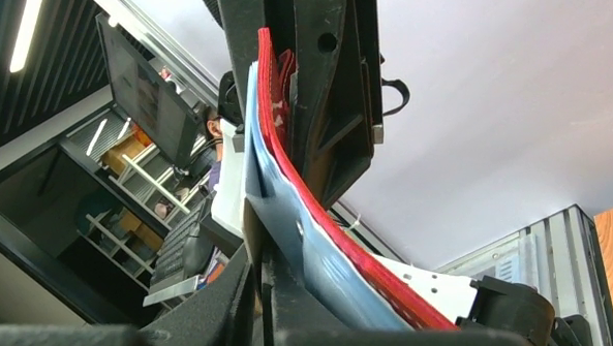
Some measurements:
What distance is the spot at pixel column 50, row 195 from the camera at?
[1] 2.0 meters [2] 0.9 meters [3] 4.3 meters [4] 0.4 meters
3
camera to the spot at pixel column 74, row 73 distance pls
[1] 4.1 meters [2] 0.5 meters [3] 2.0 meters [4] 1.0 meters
1
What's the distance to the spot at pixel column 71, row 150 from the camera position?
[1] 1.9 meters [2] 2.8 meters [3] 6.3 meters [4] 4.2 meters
4
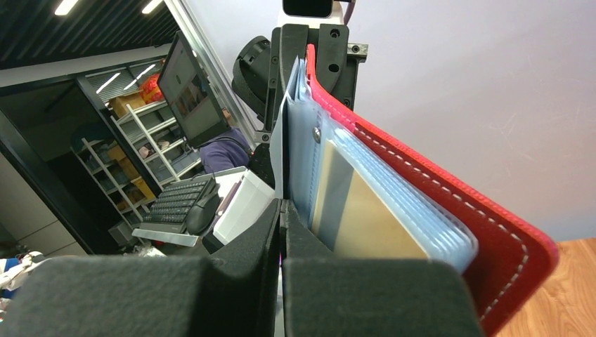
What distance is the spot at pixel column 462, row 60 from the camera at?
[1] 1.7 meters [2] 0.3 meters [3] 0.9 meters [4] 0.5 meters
4
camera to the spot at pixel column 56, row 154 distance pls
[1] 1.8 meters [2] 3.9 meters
2
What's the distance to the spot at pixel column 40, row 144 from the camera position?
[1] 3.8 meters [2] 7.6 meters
1
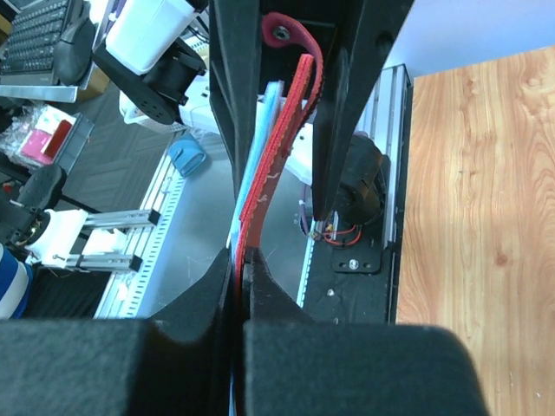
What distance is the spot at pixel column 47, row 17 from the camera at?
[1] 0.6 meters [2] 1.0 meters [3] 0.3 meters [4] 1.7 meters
1
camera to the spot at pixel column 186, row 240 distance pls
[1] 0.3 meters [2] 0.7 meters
2
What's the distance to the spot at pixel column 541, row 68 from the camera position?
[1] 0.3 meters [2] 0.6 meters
2
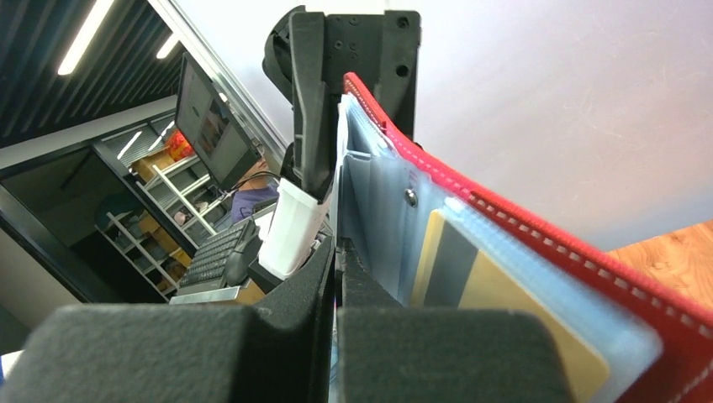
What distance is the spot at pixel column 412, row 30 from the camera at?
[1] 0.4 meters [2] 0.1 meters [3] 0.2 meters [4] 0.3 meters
3
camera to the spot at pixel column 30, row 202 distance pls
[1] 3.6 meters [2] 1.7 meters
1
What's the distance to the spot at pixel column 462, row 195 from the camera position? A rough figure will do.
0.1 meters
